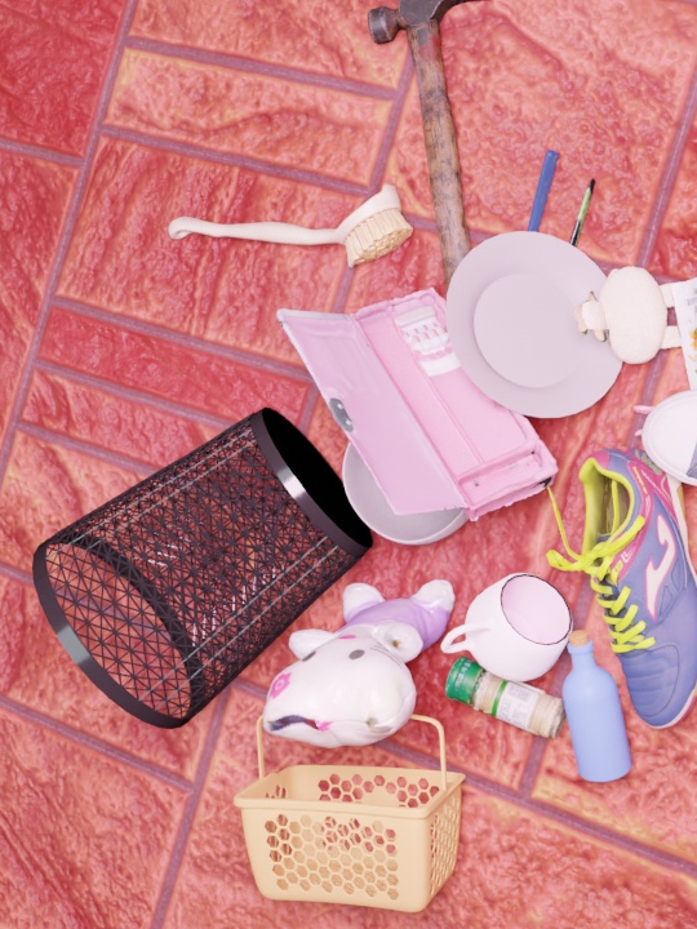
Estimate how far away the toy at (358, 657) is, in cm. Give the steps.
Opposite edges: (264, 731), (451, 584)
Real size across the line of sight ≈ 20.9 cm
Apparent size = √((451 - 264)² + (731 - 584)²) = 238 px
Focal length ≈ 1180 px
Depth = focal length · real size / apparent size = 1180 · 20.9 / 238 = 103.6 cm
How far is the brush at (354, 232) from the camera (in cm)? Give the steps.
Opposite edges: (172, 238), (400, 201)
Real size across the line of sight ≈ 23.0 cm
Apparent size = √((400 - 172)² + (238 - 201)²) = 231 px
Depth = focal length · real size / apparent size = 1180 · 23.0 / 231 = 117.5 cm
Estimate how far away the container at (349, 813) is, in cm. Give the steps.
Opposite edges: (234, 804), (461, 804)
Real size across the line of sight ≈ 20.6 cm
Apparent size = 461 - 234 = 227 px
Depth = focal length · real size / apparent size = 1180 · 20.6 / 227 = 107.1 cm
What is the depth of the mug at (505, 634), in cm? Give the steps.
Opposite edges: (469, 605), (564, 646)
Real size across the line of sight ≈ 9.1 cm
Apparent size = √((564 - 469)² + (646 - 605)²) = 103 px
Depth = focal length · real size / apparent size = 1180 · 9.1 / 103 = 104.3 cm
